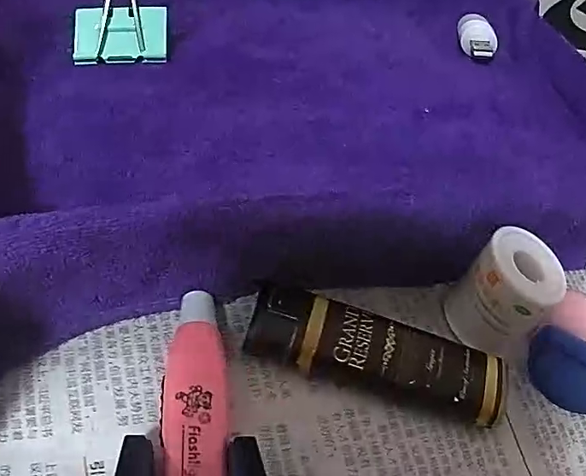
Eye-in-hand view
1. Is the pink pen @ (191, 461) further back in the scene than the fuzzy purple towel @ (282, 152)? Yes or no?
No
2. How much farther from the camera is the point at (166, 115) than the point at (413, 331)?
About 5.0 cm
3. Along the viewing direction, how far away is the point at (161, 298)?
About 13.5 cm
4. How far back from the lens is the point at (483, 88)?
About 26.8 cm
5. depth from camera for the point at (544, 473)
About 13.5 cm
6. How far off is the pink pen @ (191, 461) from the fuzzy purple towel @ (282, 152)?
About 12.0 cm
